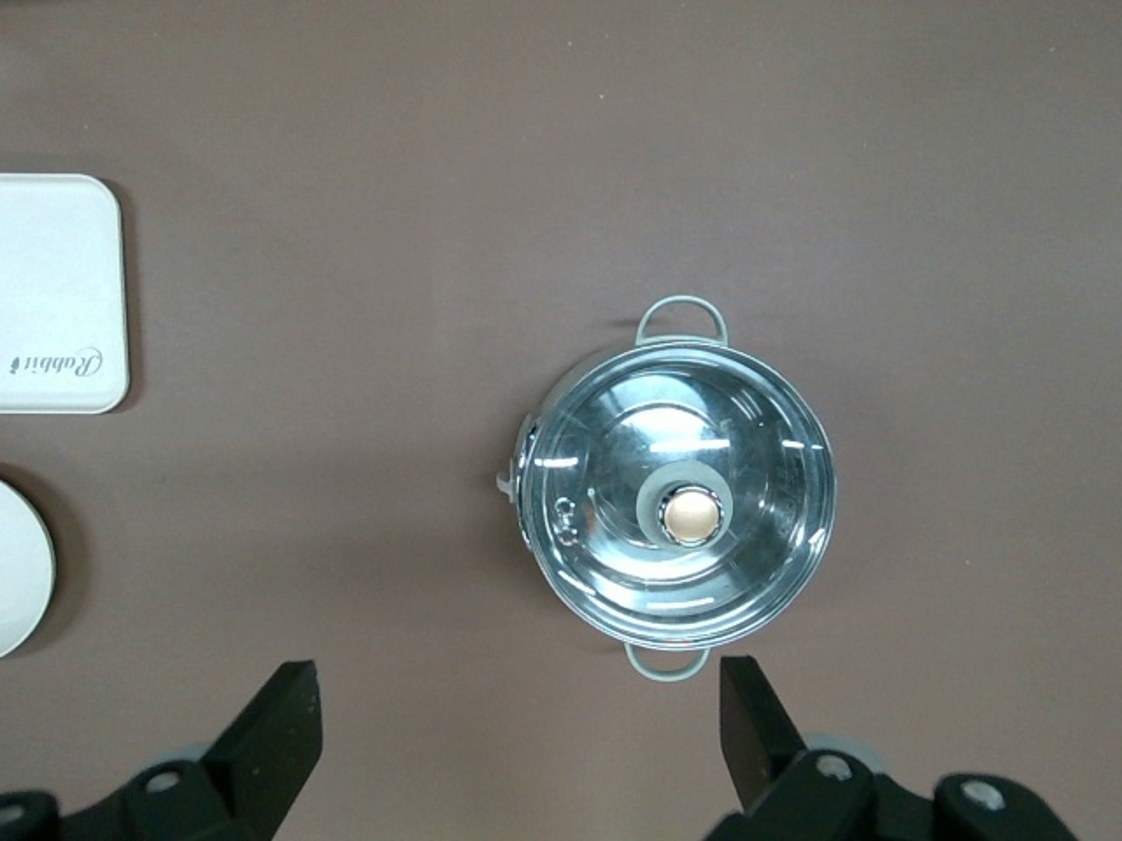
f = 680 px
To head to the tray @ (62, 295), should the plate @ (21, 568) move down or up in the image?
up
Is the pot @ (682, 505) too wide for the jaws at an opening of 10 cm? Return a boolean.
true
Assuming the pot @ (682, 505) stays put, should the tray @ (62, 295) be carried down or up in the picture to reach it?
down
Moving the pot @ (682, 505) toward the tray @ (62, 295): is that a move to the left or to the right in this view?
left
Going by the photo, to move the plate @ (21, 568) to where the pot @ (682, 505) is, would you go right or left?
right
